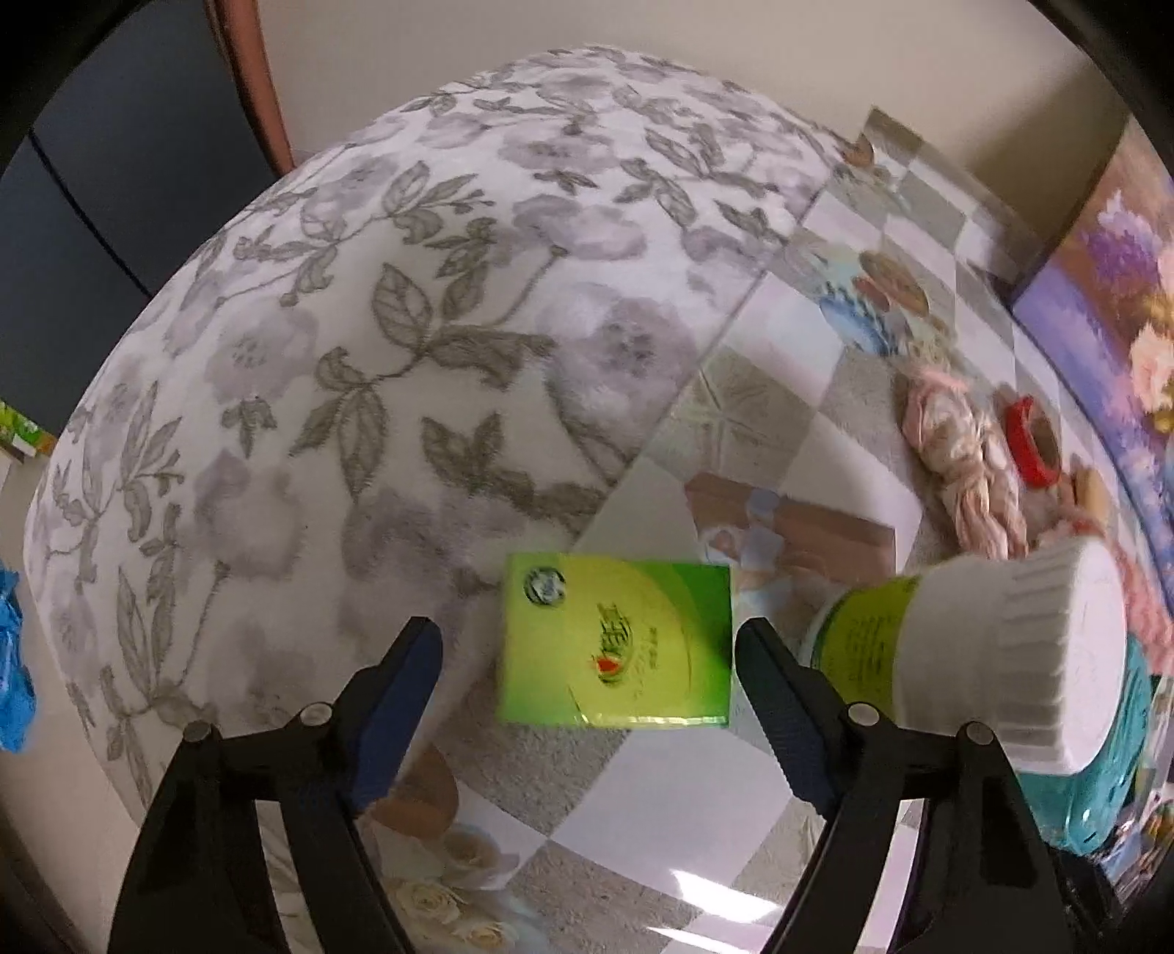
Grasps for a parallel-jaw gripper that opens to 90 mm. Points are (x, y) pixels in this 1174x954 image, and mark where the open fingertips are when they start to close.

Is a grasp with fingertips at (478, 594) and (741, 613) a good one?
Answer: Yes

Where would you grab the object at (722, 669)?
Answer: [[608, 754], [621, 531]]

